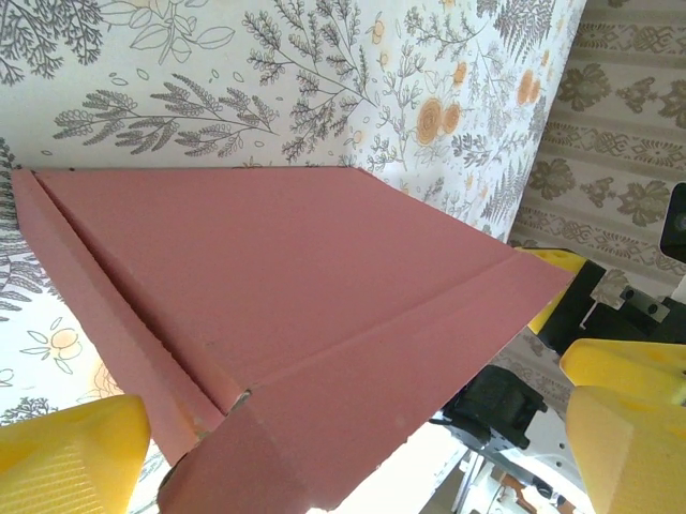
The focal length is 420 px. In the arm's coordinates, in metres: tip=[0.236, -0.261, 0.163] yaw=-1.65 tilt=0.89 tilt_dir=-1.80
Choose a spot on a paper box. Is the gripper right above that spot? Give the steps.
Paper box: at (292, 315)
Going straight down, the gripper lands at: (304, 376)
Offset right in the image ≈ 0.015 m (measured parallel to the ground, though from here the point appears left of the landing spot)
Offset up in the image ≈ -0.002 m
Image right, in the arm's axes = (cos(yaw), sin(yaw)) = (cos(-1.65), sin(-1.65)) = (-0.079, -0.997)
Image up, in the arm's axes = (-sin(yaw), cos(yaw)) = (0.997, -0.079)
Move = offset right × image right + offset up × image up = 0.015 × (-0.079, -0.997) + (-0.002) × (0.997, -0.079) = (-0.003, -0.015) m
Goal = tip + move = (0.236, -0.261) + (-0.003, -0.015) = (0.233, -0.276) m
Length of the move = √((-0.003)² + (-0.015)²) = 0.015 m
Lined up (within 0.02 m)? 0.015 < 0.02, so yes
